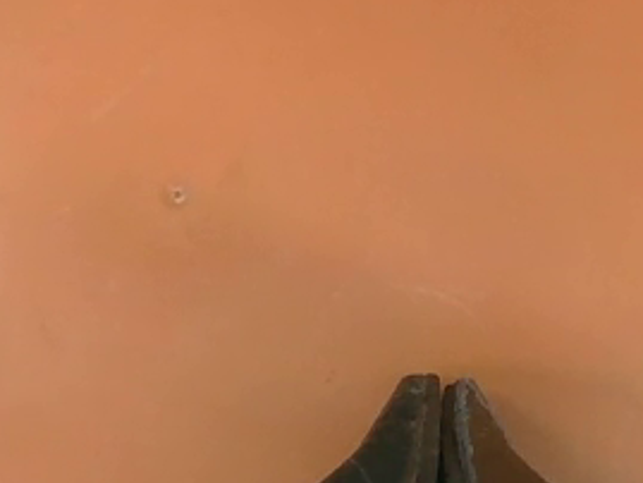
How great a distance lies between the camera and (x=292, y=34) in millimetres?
165

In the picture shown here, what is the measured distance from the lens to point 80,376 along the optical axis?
0.16 m

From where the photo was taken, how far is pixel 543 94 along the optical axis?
0.515 ft

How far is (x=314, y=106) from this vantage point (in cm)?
16.2

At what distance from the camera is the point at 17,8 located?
172mm

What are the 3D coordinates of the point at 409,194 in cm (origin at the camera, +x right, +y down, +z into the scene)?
(1.5, -0.8, 15.8)

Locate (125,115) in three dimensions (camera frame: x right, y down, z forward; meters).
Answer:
(-0.033, -0.021, 0.167)

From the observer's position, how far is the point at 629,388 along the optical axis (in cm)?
14.6

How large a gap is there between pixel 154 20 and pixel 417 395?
0.269 ft

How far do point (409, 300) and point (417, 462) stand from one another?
0.05m

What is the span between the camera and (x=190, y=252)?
0.16 meters

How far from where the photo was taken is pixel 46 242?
0.16m

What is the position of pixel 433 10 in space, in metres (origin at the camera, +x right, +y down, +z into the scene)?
(0.020, -0.039, 0.162)

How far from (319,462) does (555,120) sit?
0.225ft

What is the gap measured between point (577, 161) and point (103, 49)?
0.08 metres

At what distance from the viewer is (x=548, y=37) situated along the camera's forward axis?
0.16 meters
